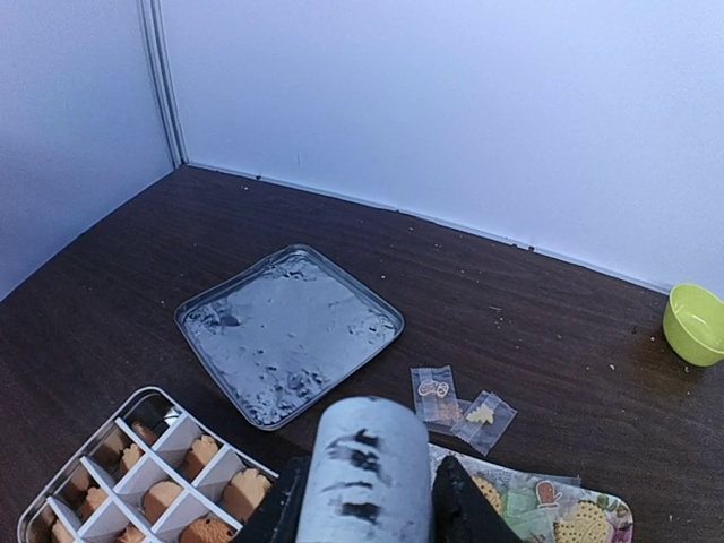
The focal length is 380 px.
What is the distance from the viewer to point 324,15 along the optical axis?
44.2 centimetres

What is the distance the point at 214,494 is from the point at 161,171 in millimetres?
676

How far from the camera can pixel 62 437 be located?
267mm

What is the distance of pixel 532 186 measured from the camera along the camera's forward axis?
0.47 metres

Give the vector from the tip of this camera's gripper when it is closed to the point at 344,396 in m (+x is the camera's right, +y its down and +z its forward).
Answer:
(-0.022, 0.059, 0.236)

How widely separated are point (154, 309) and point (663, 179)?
641 mm

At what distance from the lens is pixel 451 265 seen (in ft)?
1.53

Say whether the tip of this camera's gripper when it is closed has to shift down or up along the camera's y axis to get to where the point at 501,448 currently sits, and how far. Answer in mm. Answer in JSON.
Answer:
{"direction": "down", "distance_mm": 96}

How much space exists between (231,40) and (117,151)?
0.30 m

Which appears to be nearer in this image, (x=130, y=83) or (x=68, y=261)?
(x=68, y=261)

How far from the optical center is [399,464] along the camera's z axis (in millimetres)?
66

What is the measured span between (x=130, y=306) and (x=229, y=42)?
435mm

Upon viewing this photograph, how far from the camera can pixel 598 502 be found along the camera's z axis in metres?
0.23

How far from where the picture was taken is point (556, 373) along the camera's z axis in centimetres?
34.2

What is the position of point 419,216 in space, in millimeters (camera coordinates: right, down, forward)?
(76, -77, 559)

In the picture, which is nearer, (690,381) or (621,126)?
(690,381)

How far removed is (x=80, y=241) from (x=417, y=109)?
1.837 feet

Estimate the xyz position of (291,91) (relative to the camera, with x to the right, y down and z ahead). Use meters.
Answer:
(-0.116, -0.271, 0.535)

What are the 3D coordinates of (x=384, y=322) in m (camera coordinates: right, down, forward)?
(0.017, 0.056, 0.391)

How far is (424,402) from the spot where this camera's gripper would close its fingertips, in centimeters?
24.2

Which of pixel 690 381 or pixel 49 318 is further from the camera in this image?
pixel 49 318

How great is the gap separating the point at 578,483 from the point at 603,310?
0.783ft

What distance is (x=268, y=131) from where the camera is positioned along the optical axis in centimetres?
59.9

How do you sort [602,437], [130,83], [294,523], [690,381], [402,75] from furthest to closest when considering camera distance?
[130,83] > [402,75] > [690,381] > [602,437] > [294,523]

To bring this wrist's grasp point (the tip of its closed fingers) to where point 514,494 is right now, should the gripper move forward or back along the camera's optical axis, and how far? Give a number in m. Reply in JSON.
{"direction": "forward", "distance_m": 0.147}

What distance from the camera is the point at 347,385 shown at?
337 millimetres

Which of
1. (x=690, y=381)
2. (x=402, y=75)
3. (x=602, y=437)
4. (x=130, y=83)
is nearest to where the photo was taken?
(x=602, y=437)
